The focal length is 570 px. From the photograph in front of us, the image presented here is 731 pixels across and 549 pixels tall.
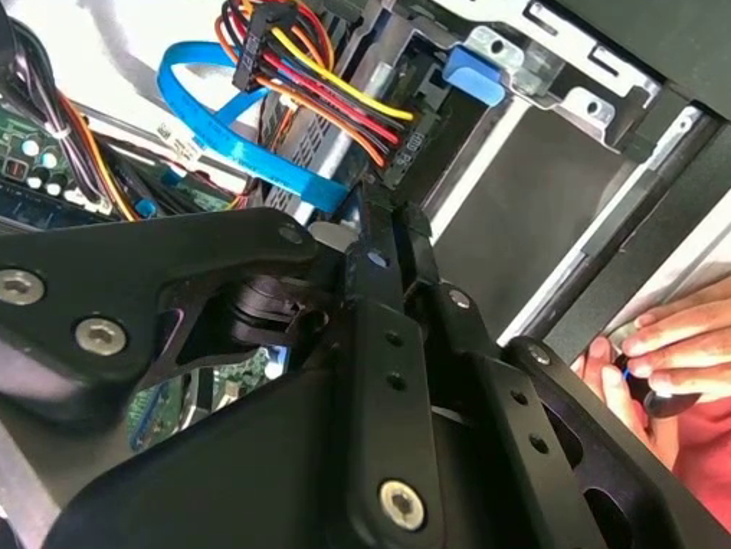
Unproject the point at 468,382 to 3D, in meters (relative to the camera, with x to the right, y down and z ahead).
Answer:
(0.018, 0.019, 0.103)

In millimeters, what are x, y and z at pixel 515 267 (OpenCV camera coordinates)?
(56, -3, 214)

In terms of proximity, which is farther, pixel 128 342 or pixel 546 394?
pixel 546 394

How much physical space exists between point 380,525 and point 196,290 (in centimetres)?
4.9

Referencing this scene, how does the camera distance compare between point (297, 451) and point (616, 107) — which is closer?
point (297, 451)

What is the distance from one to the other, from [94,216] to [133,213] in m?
0.050

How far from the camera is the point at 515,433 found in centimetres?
8.7

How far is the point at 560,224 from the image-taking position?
0.654ft

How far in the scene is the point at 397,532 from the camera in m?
0.064

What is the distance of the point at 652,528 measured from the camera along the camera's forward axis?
91mm

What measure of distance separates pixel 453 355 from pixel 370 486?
4.8 centimetres

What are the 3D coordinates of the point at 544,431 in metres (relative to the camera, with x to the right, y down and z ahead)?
(0.028, 0.025, 0.091)

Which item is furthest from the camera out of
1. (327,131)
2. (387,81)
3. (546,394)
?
(327,131)

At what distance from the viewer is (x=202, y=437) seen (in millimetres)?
71

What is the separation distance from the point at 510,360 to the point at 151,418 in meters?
0.306

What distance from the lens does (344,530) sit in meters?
0.064

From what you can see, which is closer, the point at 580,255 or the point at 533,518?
the point at 533,518

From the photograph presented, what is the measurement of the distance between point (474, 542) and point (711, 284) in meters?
0.453

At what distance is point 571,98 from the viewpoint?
16.2 centimetres

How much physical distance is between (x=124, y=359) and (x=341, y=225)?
3.15 inches

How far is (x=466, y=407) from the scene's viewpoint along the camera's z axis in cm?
10.1

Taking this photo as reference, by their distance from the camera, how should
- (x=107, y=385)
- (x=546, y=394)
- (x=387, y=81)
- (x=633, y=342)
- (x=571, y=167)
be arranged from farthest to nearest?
(x=633, y=342)
(x=571, y=167)
(x=387, y=81)
(x=546, y=394)
(x=107, y=385)

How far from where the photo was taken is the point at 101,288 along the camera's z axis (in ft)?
0.255
